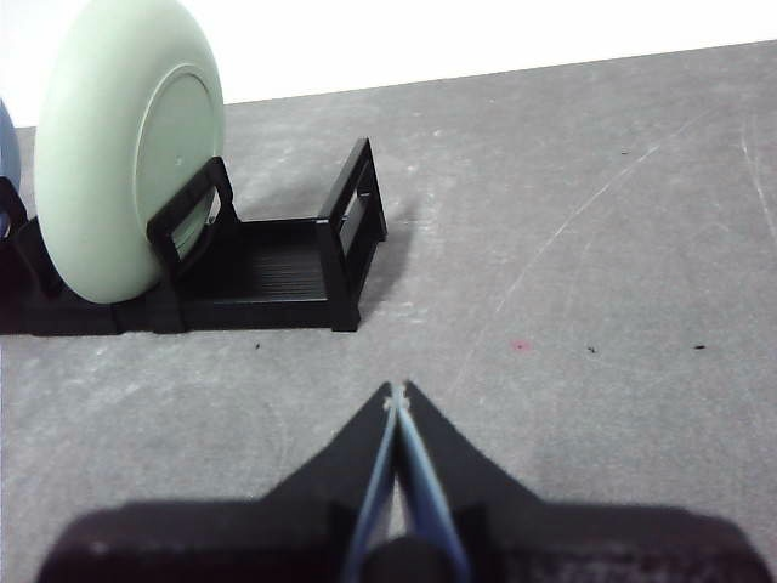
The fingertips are 12 centimeters off the work surface.
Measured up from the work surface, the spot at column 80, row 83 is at 16 centimeters.
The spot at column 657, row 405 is 0 centimeters above the work surface.
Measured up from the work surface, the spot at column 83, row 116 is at 15 centimeters.
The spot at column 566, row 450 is 0 centimeters above the work surface.
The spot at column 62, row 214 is 11 centimeters above the work surface.
